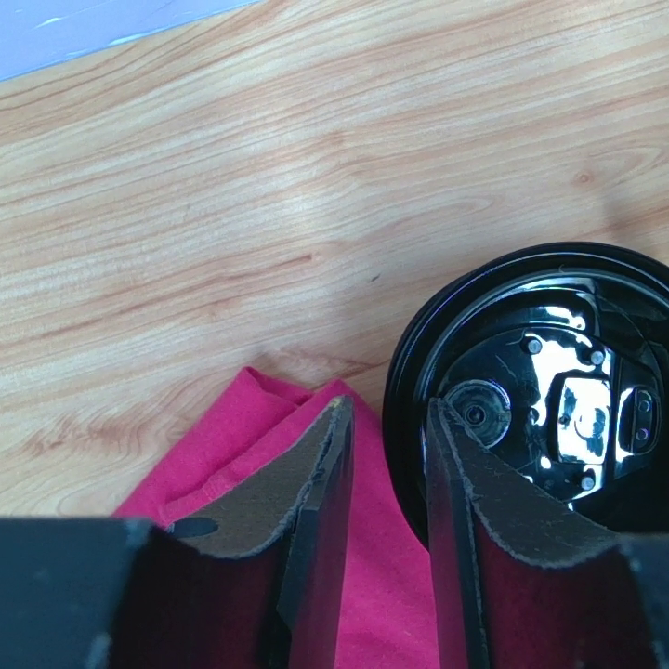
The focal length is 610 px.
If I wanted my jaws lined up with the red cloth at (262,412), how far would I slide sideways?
Left 1.6 inches.
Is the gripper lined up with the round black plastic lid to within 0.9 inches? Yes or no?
No.
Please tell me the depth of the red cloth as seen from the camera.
7.7 inches.
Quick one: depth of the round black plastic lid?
5.8 inches.
